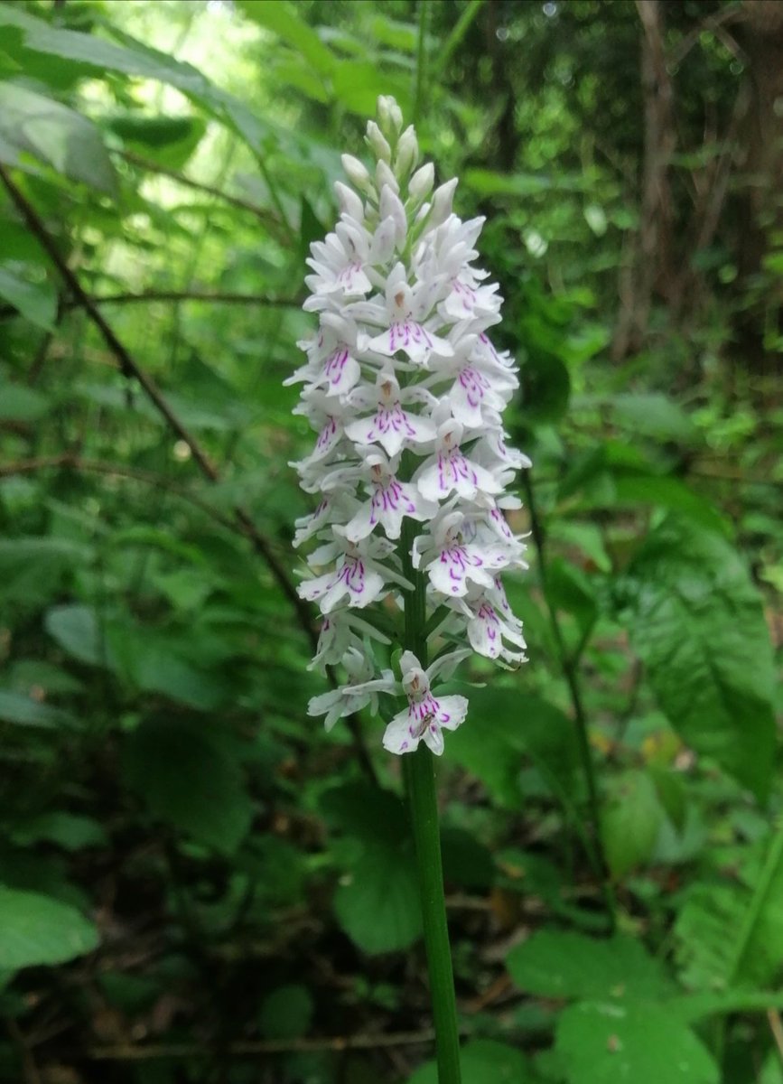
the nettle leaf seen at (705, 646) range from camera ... 24 cm
